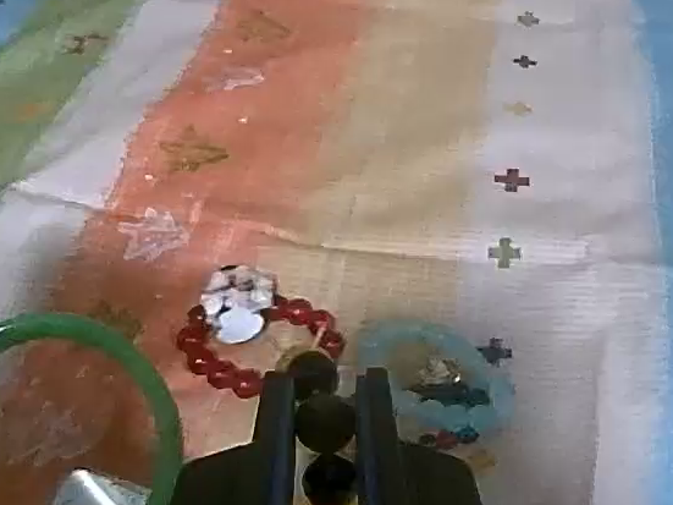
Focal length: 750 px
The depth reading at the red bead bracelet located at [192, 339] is 35.7 centimetres.
